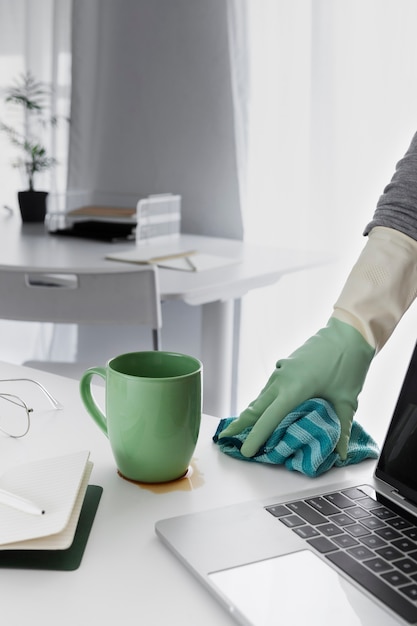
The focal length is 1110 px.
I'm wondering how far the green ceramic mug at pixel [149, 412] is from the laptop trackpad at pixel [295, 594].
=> About 225 mm.
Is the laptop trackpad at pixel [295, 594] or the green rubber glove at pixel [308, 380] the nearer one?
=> The laptop trackpad.
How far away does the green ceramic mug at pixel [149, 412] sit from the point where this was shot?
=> About 973 mm.
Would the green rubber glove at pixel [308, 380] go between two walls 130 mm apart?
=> Yep.
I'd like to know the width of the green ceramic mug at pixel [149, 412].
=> About 117 mm.
